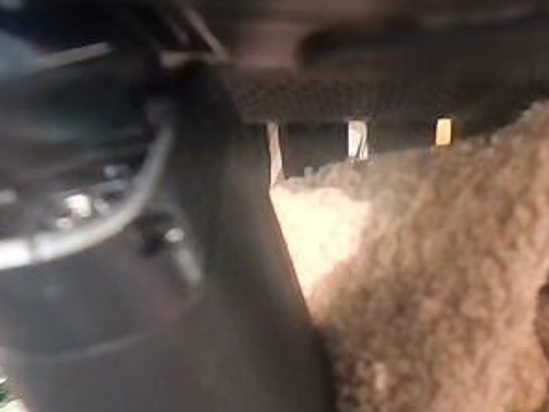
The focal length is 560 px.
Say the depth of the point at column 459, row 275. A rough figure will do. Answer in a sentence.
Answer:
In this image, the depth of the point at column 459, row 275 is roughly 0.07 m.
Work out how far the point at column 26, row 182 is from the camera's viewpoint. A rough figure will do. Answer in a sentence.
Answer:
The camera sees the point at column 26, row 182 at a depth of 0.07 m.
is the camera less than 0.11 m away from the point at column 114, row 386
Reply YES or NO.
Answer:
YES
